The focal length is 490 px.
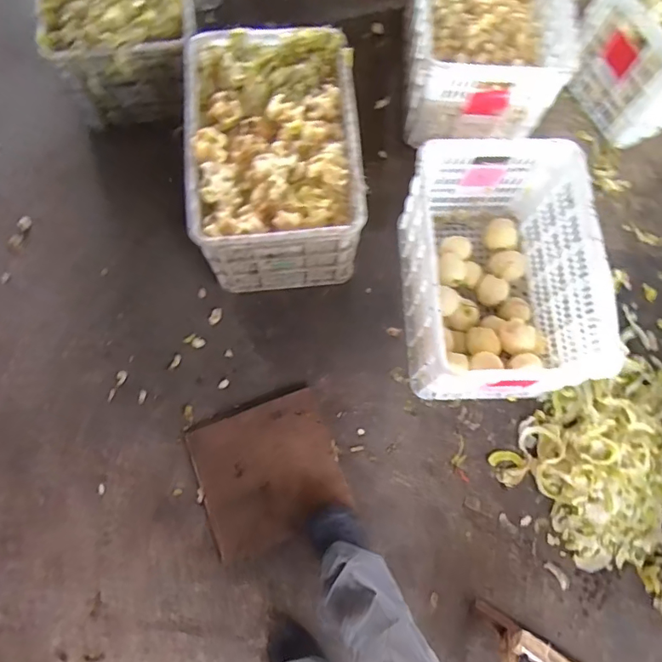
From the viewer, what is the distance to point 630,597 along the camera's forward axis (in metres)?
1.08

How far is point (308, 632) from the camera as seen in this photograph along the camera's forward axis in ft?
3.35

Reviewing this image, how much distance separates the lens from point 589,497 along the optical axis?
1111mm

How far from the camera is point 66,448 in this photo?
1105mm

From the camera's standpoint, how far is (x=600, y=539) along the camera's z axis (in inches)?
43.49

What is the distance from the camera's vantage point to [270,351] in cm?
121.6

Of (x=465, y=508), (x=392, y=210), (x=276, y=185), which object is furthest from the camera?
(x=392, y=210)

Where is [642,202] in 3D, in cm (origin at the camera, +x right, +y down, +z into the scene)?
(86.9, -36.0, 137.4)

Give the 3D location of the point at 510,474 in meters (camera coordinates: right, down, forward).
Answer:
(0.418, 0.334, 1.147)

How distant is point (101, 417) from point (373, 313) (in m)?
0.69

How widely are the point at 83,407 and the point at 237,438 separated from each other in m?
0.36

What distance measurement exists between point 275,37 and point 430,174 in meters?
0.47

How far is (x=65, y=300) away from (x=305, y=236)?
0.67 m

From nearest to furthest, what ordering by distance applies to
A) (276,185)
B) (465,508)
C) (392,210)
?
(276,185) → (465,508) → (392,210)

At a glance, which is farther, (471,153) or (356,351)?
(356,351)

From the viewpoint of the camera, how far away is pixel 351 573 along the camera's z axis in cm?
88.0

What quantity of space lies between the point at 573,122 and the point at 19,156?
153.2cm

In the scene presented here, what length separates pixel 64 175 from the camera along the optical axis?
134.6cm

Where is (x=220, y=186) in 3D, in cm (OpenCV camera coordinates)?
(-23.0, -30.1, 102.5)

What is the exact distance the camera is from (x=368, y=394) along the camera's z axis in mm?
1192

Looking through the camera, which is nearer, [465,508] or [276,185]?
[276,185]

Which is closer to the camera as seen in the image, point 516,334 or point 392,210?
point 516,334

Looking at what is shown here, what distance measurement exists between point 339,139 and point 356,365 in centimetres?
52.7
